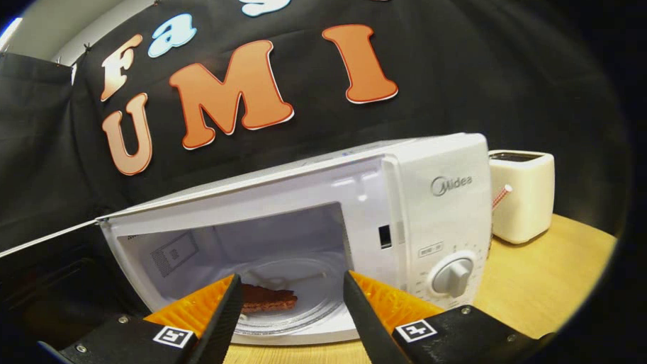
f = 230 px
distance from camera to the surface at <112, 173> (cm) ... 55.5
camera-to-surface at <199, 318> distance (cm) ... 7.8
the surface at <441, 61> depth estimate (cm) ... 53.5
